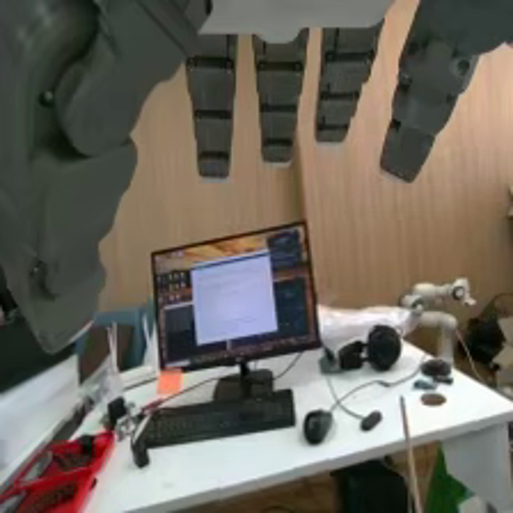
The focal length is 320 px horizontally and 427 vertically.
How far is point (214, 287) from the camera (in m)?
1.05
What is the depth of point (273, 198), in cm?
276.2
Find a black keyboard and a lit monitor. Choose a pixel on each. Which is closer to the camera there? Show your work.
Black keyboard: at (218, 420), depth ≈ 86.7 cm
Lit monitor: at (234, 296), depth ≈ 103.8 cm
Comparison: 86.7 < 103.8
Closer to the camera: black keyboard
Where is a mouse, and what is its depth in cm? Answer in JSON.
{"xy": [317, 427], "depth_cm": 73.7}
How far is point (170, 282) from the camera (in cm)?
105.5
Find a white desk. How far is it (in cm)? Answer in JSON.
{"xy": [207, 475], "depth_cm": 69.7}
